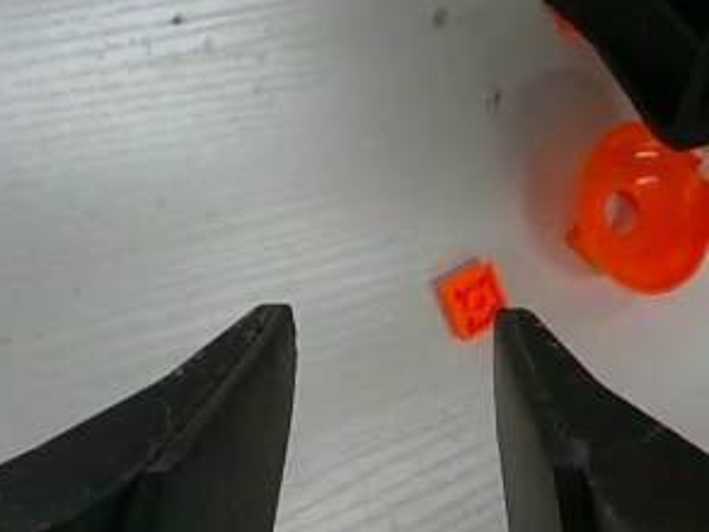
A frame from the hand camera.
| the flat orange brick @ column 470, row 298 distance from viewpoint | 246 millimetres |
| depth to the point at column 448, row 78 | 252 millimetres |
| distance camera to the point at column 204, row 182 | 224 millimetres |
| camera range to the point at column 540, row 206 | 261 millimetres |
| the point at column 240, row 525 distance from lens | 110 millimetres |
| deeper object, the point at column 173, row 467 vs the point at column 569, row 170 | the point at column 569, row 170 |
